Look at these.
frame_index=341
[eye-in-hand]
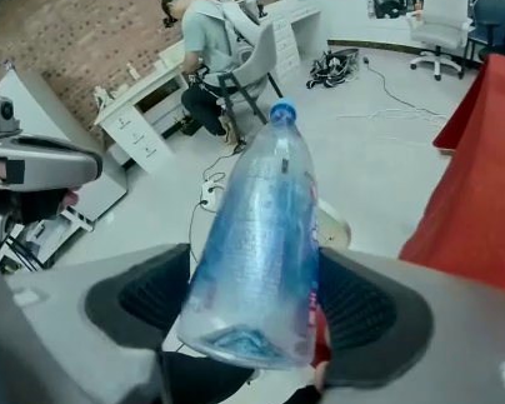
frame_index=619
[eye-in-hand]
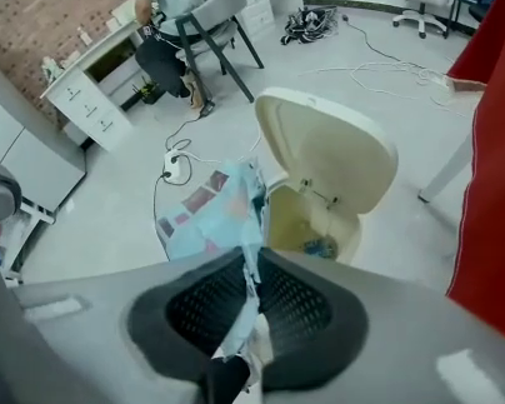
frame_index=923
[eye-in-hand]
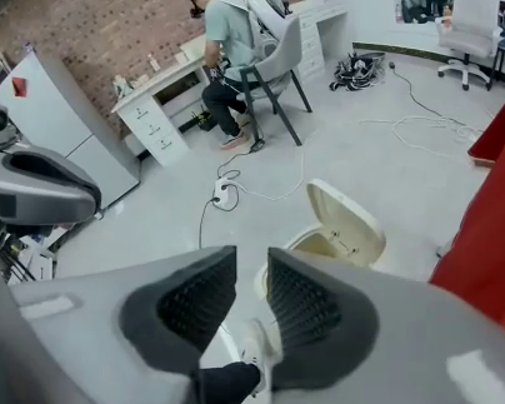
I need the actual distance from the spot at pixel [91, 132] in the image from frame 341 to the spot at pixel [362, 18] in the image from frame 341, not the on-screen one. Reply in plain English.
Measured in 3D, the distance from the spot at pixel [91, 132] in the image from frame 341 to the spot at pixel [362, 18] in the image from frame 341 is 3.53 m.
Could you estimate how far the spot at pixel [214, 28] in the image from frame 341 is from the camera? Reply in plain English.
The range from the camera to the spot at pixel [214, 28] in the image from frame 341 is 0.78 m.
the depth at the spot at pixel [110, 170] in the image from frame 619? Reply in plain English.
The z-distance from the camera to the spot at pixel [110, 170] in the image from frame 619 is 1.27 m.
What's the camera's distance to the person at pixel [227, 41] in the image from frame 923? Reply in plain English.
The scene depth at the person at pixel [227, 41] in the image from frame 923 is 0.85 m.
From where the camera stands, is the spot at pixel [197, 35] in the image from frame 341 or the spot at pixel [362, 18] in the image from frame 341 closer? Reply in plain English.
Depth-wise, of the spot at pixel [197, 35] in the image from frame 341 and the spot at pixel [362, 18] in the image from frame 341, the nearer is the spot at pixel [197, 35] in the image from frame 341.
